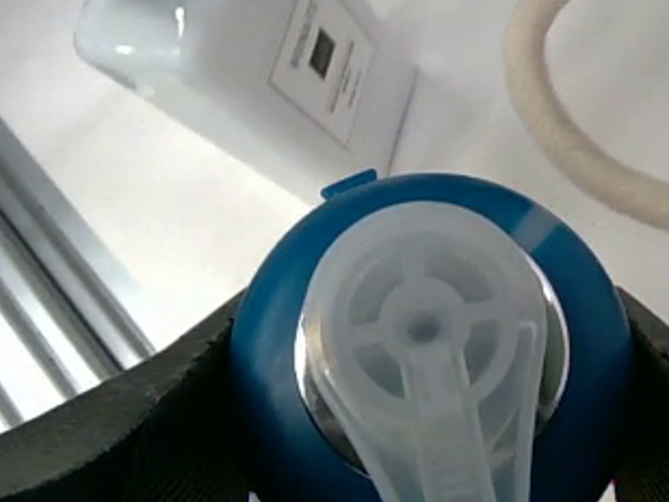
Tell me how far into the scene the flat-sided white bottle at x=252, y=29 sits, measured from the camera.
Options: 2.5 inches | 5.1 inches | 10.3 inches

10.3 inches

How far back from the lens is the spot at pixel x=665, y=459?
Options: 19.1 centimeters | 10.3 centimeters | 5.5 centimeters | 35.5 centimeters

10.3 centimeters

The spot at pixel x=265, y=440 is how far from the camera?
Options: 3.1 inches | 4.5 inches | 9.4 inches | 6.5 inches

4.5 inches

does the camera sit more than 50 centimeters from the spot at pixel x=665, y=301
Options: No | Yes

No

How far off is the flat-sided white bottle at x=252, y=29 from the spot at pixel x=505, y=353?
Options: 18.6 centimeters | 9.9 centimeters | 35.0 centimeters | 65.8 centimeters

18.6 centimeters

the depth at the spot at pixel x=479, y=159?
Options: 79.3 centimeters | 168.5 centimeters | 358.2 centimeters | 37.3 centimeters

37.3 centimeters

